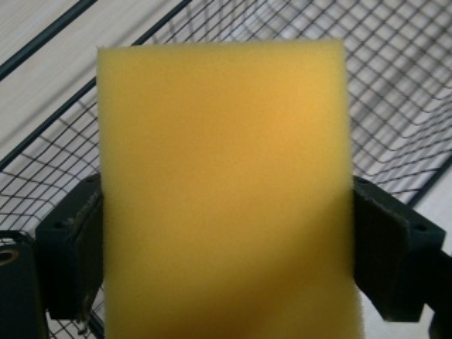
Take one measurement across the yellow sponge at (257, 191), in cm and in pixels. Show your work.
True size: about 6.4 cm
Opposite edges: (105, 197), (351, 188)
Size in the image = sqrt((351 - 105)^2 + (197 - 188)^2) = 246 px
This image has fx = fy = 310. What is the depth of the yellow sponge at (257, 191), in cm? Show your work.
Distance = focal length * true size / size in the image = 310 * 6.4 / 246 = 8.1 cm
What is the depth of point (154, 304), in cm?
7.7
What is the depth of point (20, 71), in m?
0.239
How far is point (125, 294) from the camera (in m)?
0.078
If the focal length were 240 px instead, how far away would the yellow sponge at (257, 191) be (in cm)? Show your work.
Distance = focal length * true size / size in the image = 240 * 6.4 / 246 = 6.2 cm
